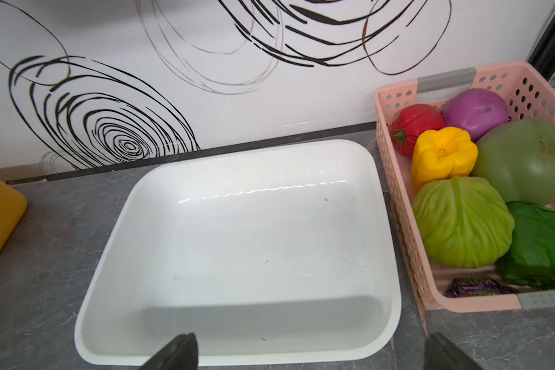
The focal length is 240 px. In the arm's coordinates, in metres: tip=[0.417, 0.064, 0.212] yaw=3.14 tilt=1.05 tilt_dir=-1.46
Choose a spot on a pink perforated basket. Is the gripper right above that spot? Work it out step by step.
Pink perforated basket: at (472, 300)
Where the gripper would land: (338, 361)
Offset right in the picture ≈ 0.116 m
Offset up in the picture ≈ 0.040 m
Picture right, in the arm's axes = (cos(yaw), sin(yaw)) = (cos(3.14), sin(3.14)) = (-1.000, 0.002)
Picture up, in the arm's axes = (-sin(yaw), cos(yaw)) = (-0.002, -1.000)
Move = offset right · picture right + offset up · picture up = 0.116 · (-1.000, 0.002) + 0.040 · (-0.002, -1.000) = (-0.116, -0.040) m
New position = tip + move = (0.417, 0.064) + (-0.116, -0.040) = (0.301, 0.024) m
Distance to move = √((-0.116)² + (-0.040)²) = 0.123 m
Lined up (within 0.02 m)? 0.123 ≥ 0.02, so no
